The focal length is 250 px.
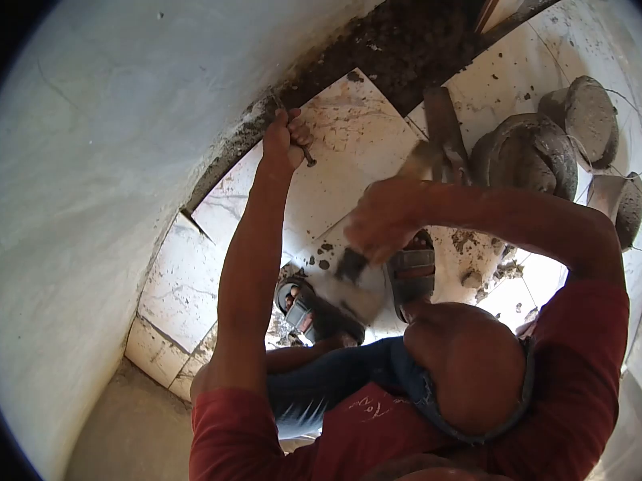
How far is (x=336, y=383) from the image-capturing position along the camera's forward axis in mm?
364

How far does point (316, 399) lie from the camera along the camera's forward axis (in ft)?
1.074

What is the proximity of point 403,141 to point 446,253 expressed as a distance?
0.927 ft

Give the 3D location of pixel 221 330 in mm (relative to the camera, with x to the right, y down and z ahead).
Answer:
(-129, 113, 282)

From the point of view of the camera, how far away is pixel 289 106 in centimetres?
45.1

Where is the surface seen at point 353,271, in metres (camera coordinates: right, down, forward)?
(0.044, 0.042, 0.336)

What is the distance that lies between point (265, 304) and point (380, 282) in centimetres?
33.4

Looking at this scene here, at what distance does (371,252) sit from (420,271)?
0.206m

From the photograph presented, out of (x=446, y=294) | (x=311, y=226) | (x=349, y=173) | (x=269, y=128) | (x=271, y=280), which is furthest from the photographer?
(x=446, y=294)

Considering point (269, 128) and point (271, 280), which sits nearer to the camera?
point (271, 280)

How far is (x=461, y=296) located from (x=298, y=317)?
0.437 metres

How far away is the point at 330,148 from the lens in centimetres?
46.3

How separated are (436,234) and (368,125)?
0.282m

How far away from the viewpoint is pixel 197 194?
546mm

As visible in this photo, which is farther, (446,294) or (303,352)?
(446,294)

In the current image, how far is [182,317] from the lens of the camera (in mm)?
699

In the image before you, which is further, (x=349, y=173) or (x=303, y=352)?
(x=349, y=173)

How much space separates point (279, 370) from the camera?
328 mm

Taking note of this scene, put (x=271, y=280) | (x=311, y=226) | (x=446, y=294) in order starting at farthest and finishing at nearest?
(x=446, y=294), (x=311, y=226), (x=271, y=280)

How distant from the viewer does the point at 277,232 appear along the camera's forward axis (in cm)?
35.5

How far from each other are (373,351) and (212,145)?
19.71 inches

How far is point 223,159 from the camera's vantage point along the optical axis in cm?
51.1

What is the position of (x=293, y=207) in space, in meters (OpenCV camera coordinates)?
(-0.058, -0.069, 0.517)
